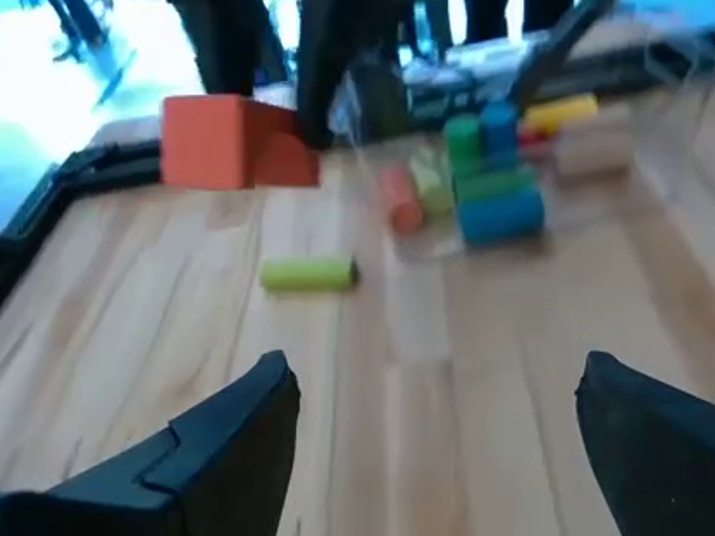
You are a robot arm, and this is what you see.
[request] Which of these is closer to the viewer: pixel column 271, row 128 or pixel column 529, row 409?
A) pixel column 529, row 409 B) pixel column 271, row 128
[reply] B
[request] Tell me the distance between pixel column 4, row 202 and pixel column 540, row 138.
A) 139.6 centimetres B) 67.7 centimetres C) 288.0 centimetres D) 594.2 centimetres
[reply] C
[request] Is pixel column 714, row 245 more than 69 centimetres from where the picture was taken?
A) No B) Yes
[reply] A
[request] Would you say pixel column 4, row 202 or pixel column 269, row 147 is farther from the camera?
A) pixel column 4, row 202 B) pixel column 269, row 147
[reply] A
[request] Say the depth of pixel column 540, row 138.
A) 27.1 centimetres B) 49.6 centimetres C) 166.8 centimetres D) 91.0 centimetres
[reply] B
